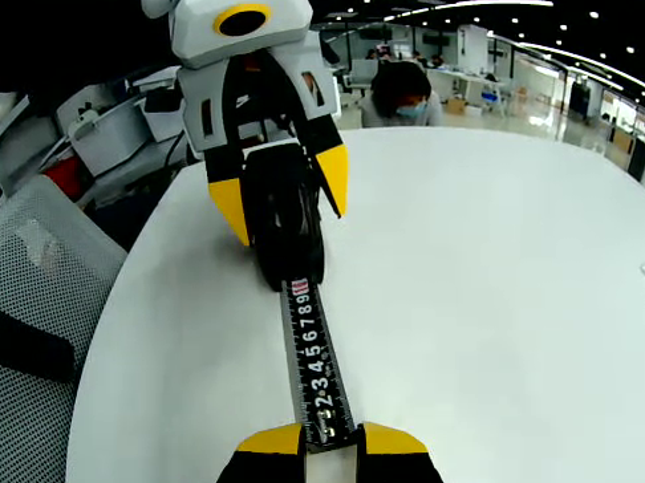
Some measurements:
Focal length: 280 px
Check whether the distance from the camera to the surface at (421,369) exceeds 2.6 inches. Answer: Yes.
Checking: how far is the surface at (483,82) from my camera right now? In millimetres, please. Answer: I'd say 3477 millimetres.
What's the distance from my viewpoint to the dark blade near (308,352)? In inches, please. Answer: The depth is 5.7 inches.
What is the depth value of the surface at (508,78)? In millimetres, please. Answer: 3759 millimetres, roughly.
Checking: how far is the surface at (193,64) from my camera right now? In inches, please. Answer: Around 5.8 inches.
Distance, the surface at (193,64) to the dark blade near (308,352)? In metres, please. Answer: Close to 0.198 metres.
